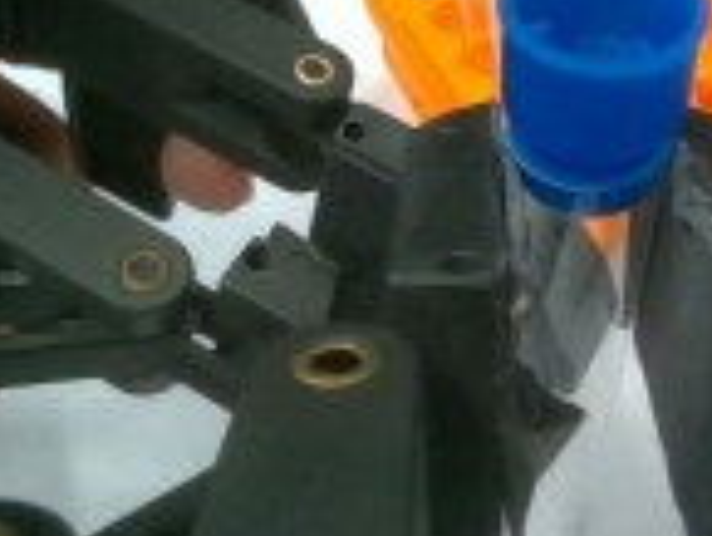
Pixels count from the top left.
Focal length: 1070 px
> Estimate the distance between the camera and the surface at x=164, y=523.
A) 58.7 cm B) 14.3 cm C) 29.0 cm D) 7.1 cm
D) 7.1 cm
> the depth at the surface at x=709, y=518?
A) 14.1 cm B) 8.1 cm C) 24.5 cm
B) 8.1 cm
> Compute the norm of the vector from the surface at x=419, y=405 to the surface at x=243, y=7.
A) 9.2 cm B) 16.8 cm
A) 9.2 cm
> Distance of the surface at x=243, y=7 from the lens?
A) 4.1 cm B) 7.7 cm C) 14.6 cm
C) 14.6 cm
